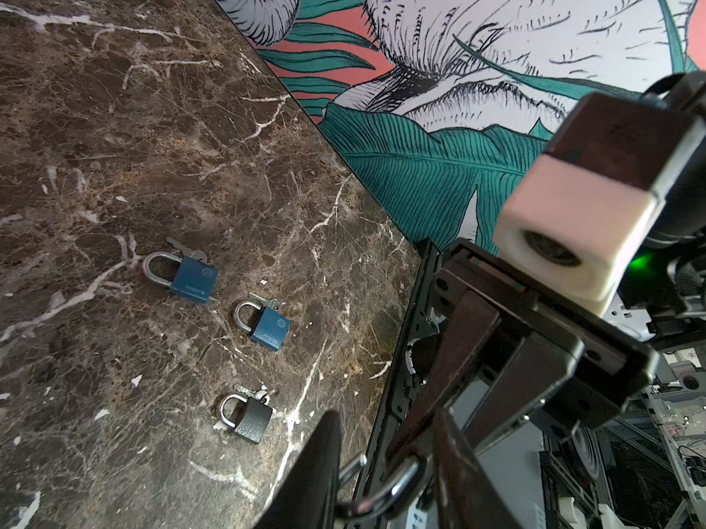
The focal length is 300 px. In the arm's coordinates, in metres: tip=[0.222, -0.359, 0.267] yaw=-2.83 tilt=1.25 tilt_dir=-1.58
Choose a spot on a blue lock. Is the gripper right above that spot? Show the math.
Blue lock: at (195, 278)
Where the gripper would land: (159, 475)
Error right in the image: about -0.032 m (measured in the arm's xy plane; from this camera angle, the point appears right of the landing spot)
Error up in the image: about 0.152 m
Image right, in the arm's axes = (cos(yaw), sin(yaw)) = (cos(-2.83), sin(-2.83)) = (-0.952, -0.307)
Image up, in the arm's axes = (-sin(yaw), cos(yaw)) = (0.307, -0.952)
Move = error right * image right + error up * image up = -0.032 * (-0.952, -0.307) + 0.152 * (0.307, -0.952) = (0.077, -0.135) m
Target = tip + move = (0.222, -0.359) + (0.077, -0.135) = (0.299, -0.494) m
Distance to move = sqrt(0.077^2 + (-0.135)^2) = 0.155 m
Lined up (within 0.02 m)? 0.155 >= 0.02, so no
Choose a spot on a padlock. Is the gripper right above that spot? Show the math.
Padlock: at (251, 426)
Where the gripper would land: (159, 475)
Error right in the image: about 0.061 m
Error up in the image: about 0.037 m
Image right, in the arm's axes = (cos(yaw), sin(yaw)) = (cos(-2.83), sin(-2.83)) = (-0.952, -0.307)
Image up, in the arm's axes = (-sin(yaw), cos(yaw)) = (0.307, -0.952)
Move = error right * image right + error up * image up = 0.061 * (-0.952, -0.307) + 0.037 * (0.307, -0.952) = (-0.047, -0.054) m
Target = tip + move = (0.222, -0.359) + (-0.047, -0.054) = (0.175, -0.413) m
Distance to move = sqrt((-0.047)^2 + (-0.054)^2) = 0.072 m
Lined up (within 0.02 m)? 0.072 >= 0.02, so no
